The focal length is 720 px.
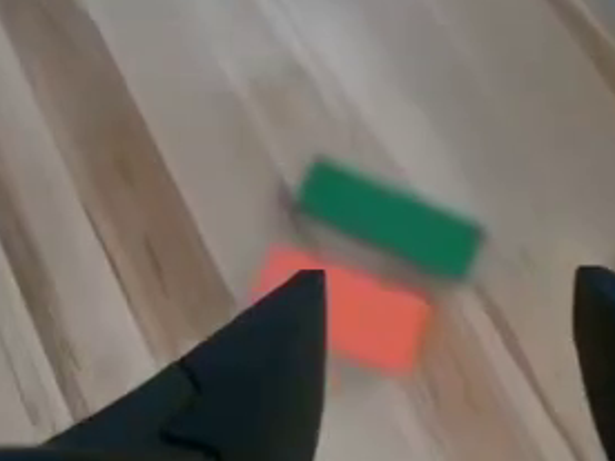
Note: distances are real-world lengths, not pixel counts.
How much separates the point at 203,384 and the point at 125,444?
12 millimetres

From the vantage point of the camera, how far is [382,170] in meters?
0.304

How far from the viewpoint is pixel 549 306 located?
275 mm

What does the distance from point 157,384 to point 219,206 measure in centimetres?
25.3

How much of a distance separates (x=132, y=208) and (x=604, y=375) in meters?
0.275

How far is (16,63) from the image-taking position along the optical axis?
370 millimetres

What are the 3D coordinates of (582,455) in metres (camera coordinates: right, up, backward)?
(0.103, -0.083, -0.265)

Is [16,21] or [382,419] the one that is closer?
[382,419]

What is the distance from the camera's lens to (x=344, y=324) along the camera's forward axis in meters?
0.268

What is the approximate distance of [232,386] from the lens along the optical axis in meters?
0.072

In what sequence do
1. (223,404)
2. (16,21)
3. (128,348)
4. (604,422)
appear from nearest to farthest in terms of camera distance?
(223,404) < (604,422) < (128,348) < (16,21)

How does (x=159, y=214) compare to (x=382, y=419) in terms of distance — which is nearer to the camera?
(x=382, y=419)

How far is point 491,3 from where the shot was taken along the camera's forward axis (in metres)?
0.299

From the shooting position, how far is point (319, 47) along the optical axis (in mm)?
321

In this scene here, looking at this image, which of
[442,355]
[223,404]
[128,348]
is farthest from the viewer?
[128,348]

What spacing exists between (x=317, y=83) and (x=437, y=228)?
89 mm

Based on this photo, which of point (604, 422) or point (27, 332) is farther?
point (27, 332)

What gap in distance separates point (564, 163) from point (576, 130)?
0.015 metres

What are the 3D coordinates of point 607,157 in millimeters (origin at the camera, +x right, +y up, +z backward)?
(120, 29, -276)

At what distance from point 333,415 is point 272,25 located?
0.569 feet

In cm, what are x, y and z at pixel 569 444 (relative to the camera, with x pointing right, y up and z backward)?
(9.8, -8.0, -26.7)

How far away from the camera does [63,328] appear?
33.9 cm

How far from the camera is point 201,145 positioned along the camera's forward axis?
0.332 m
